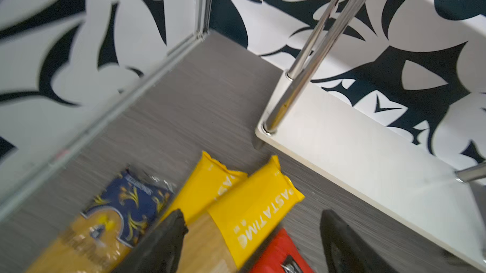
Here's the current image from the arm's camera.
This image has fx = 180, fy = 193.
Query: Suppose the picture is drawn on a screen starting at its top row. Which shows up first, the dark-blue spaghetti pack at pixel <127, 204> or the red spaghetti pack at pixel <281, 259>?
Result: the dark-blue spaghetti pack
Query: If a loop walks image rows from top to bottom, which of the red spaghetti pack at pixel <281, 259> or the dark-blue spaghetti pack at pixel <127, 204> does it hit first?
Result: the dark-blue spaghetti pack
Query: Which way should a wrist camera swing, right or left, to re-center its view from the dark-blue spaghetti pack at pixel <127, 204> to the yellow PASTATIME pack at pixel <254, 210>?
Result: right
Query: Which direction would be a mistaken instruction for sliding from the dark-blue spaghetti pack at pixel <127, 204> over to the yellow PASTATIME pack at pixel <254, 210> in this image, left or right?
Result: left
